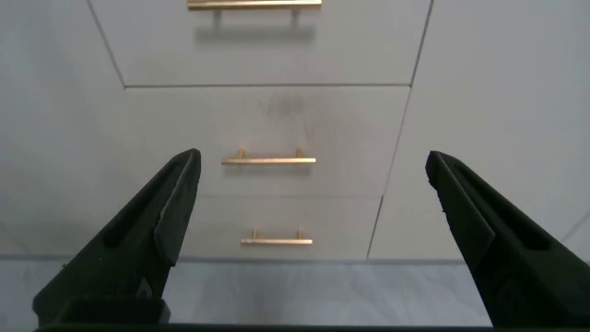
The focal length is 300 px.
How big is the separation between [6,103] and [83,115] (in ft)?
0.351

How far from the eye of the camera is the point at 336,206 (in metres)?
0.591

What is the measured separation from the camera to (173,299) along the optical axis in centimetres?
74.8

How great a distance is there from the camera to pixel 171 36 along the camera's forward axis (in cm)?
36.2

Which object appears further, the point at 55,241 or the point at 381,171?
the point at 55,241

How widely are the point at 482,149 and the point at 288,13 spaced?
387 millimetres

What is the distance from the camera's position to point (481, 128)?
1.531 feet

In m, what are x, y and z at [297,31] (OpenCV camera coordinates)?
(0.004, -0.162, 0.360)

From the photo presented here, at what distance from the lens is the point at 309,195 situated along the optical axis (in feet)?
1.858

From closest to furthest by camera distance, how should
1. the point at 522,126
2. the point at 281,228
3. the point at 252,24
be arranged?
the point at 252,24
the point at 522,126
the point at 281,228

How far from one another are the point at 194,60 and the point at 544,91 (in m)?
0.486

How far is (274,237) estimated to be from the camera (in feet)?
2.184

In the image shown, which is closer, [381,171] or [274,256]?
[381,171]

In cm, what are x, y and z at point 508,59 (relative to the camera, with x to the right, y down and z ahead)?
(28.0, -13.8, 38.5)

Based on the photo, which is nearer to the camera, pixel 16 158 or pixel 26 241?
pixel 16 158

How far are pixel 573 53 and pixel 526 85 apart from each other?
57 millimetres

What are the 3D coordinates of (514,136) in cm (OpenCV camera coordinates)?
(35.8, -4.6, 47.9)

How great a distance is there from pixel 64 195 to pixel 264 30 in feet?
1.725

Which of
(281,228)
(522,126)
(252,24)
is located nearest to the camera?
(252,24)

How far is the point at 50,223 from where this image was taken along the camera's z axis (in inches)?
26.14

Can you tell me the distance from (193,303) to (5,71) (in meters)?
0.597

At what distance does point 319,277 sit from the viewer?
2.549 ft

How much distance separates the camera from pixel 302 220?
2.046ft
